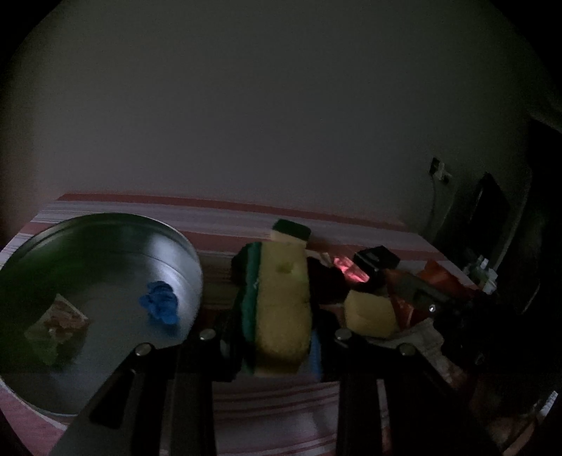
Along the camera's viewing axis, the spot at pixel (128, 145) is 42.0 cm out.
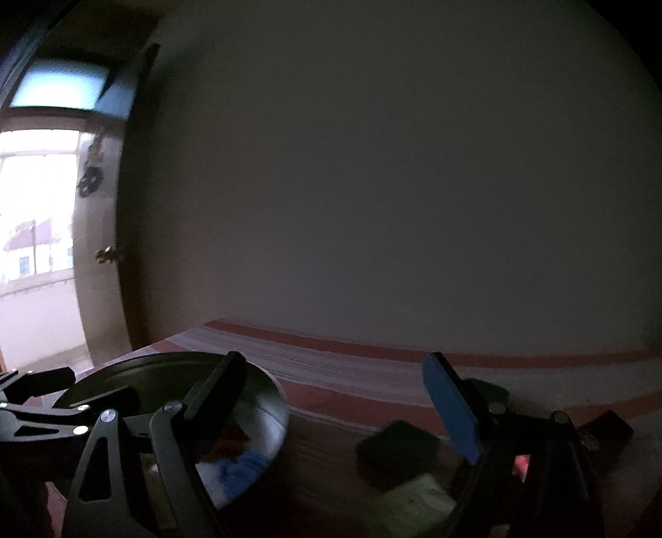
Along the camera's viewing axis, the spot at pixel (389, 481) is 17.1 cm out.
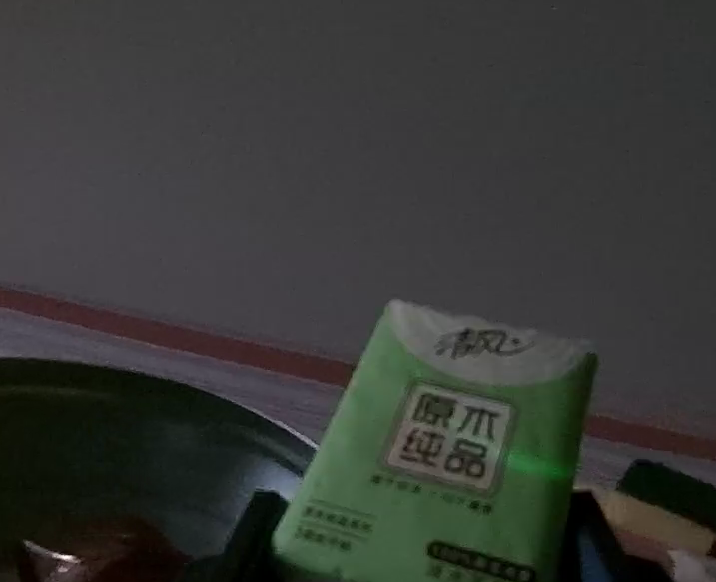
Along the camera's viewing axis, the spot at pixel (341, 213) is 51.7 cm out.
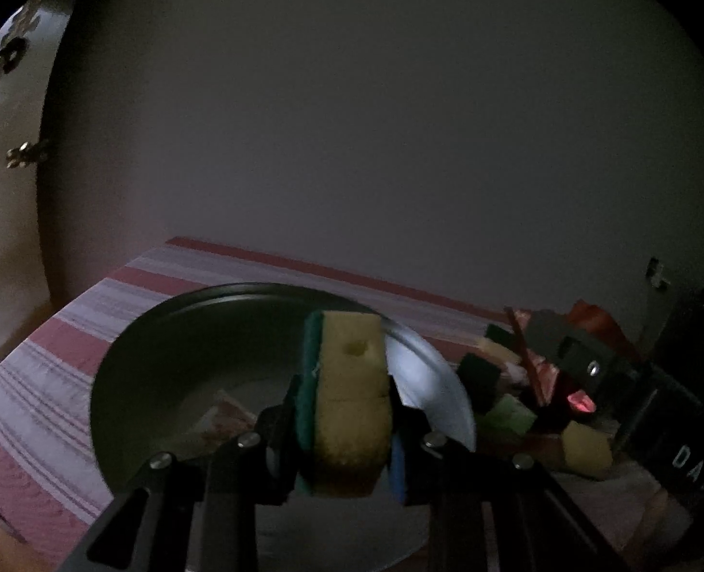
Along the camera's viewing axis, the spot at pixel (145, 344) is 19.8 cm out.
